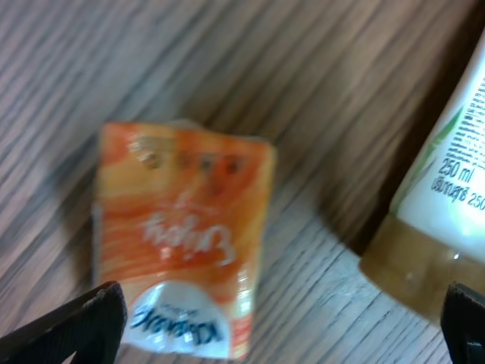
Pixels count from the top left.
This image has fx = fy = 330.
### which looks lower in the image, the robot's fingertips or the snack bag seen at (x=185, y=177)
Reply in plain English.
In the image, the robot's fingertips appear lower than the snack bag seen at (x=185, y=177).

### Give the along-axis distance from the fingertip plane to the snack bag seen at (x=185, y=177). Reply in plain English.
Around 23 mm forward.

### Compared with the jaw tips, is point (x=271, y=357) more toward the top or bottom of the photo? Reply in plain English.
Point (x=271, y=357) is closer to the bottom edge than the jaw tips.

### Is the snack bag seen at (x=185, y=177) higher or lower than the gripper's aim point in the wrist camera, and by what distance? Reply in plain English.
Offset is 29 mm up.

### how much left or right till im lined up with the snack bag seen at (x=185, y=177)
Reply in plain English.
Should be 31 mm to the left.

